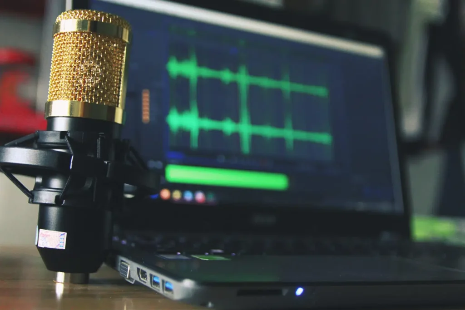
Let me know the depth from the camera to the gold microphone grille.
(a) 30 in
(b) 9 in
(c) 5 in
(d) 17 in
(d)
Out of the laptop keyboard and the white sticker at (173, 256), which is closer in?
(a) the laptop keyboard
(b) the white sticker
(b)
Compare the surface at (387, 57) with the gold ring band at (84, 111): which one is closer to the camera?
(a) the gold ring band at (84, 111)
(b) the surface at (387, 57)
(a)
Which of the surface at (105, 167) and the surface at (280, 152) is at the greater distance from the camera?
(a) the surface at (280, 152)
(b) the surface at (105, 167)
(a)
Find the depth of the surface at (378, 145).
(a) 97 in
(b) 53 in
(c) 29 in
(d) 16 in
(c)
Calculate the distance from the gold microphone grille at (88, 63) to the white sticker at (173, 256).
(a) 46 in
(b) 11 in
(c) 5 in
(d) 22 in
(c)
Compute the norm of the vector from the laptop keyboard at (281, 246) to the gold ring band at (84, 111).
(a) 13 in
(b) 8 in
(b)
